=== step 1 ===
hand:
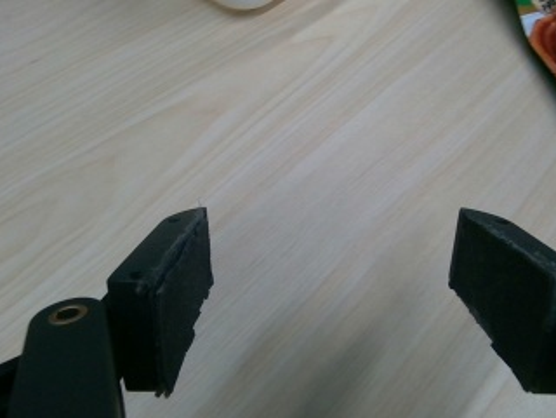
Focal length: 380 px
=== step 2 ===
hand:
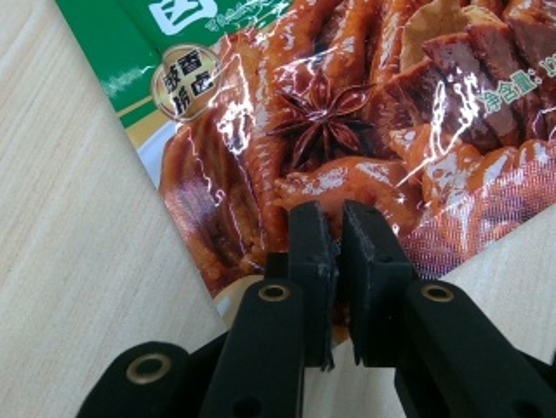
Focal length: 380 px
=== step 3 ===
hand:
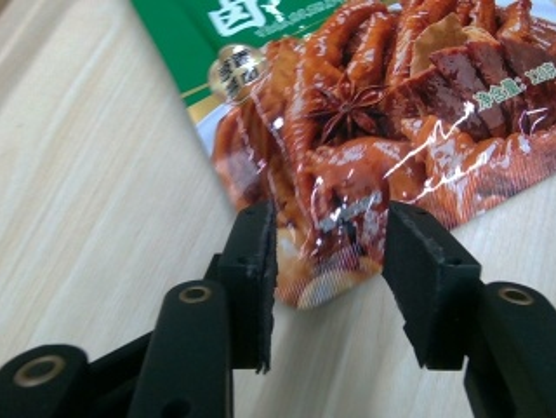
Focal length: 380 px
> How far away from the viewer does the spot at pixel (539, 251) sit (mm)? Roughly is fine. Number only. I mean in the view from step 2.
111
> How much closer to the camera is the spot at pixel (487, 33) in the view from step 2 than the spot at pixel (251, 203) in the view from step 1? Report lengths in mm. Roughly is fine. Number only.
41
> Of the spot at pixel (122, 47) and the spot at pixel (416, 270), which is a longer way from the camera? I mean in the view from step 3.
spot at pixel (122, 47)
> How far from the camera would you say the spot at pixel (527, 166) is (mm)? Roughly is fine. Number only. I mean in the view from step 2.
111
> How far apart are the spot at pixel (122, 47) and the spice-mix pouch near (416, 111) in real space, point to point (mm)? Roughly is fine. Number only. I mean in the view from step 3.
133
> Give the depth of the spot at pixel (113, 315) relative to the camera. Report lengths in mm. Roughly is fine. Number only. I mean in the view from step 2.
116
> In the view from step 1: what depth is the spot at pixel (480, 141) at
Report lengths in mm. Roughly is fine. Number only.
168
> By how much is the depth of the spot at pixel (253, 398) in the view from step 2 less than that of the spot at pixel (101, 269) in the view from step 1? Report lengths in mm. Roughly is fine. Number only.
101
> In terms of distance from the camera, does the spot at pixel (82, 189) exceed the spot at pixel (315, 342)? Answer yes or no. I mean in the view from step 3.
Yes.
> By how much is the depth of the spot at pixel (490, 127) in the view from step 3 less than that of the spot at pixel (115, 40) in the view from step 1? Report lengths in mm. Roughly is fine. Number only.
83
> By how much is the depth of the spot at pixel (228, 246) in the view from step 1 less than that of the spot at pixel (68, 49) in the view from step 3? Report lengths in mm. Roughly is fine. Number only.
27
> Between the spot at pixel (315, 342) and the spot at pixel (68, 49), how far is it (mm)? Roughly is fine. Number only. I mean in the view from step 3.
167
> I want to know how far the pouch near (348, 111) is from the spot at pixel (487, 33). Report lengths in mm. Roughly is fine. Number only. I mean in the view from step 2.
55
